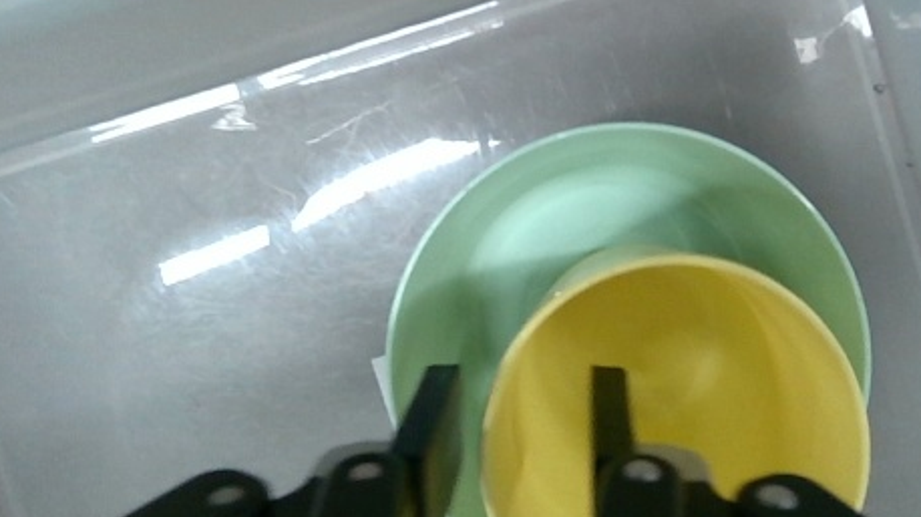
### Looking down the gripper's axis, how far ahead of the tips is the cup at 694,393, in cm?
5.4 cm forward.

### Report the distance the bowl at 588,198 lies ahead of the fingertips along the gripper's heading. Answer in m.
Close to 0.077 m.

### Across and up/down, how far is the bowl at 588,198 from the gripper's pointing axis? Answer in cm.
Shift 1.5 cm to the right and 4.0 cm up.

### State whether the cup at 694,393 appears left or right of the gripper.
Right, that's it.

